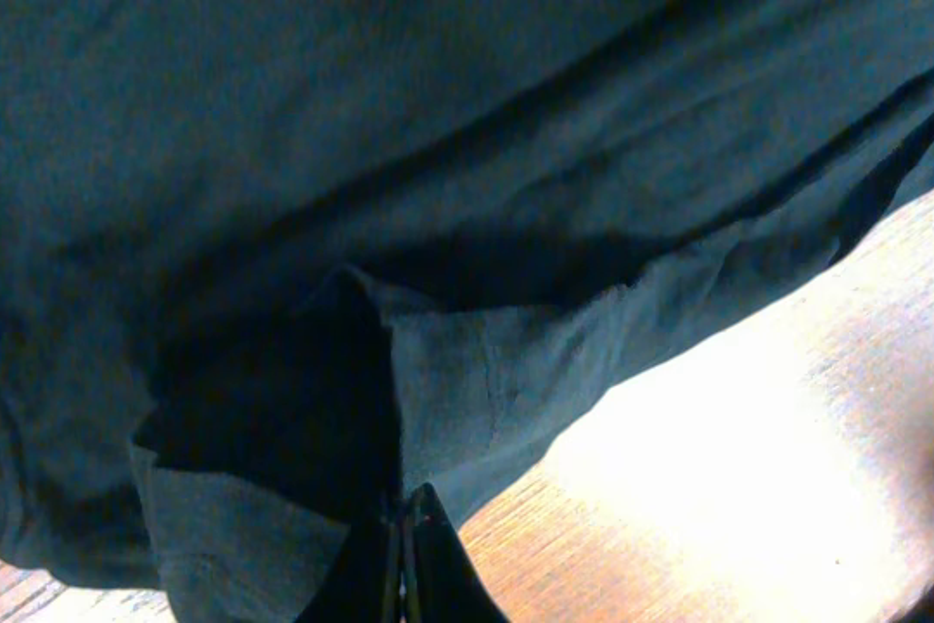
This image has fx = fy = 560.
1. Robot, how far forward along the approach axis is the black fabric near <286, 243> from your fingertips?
0.084 meters
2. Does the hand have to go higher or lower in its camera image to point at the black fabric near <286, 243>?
up
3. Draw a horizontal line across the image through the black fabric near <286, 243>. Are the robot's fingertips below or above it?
below
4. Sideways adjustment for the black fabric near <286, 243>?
left: 0.034 meters
